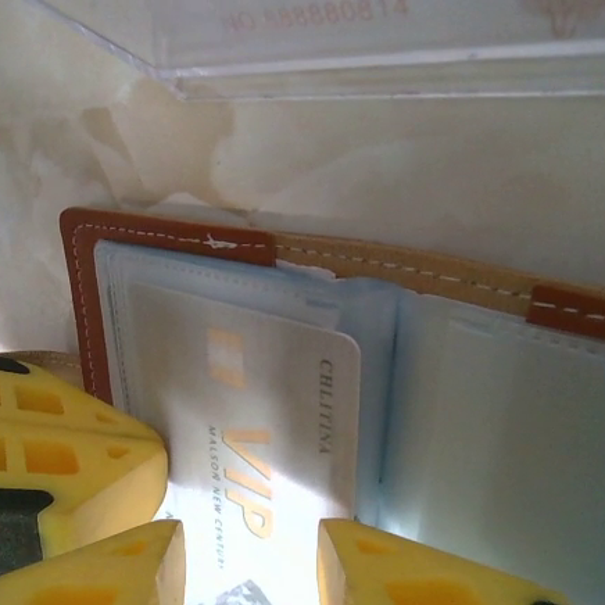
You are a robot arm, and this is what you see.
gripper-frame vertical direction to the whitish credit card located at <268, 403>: up
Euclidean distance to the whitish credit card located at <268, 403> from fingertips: 1.0 inches
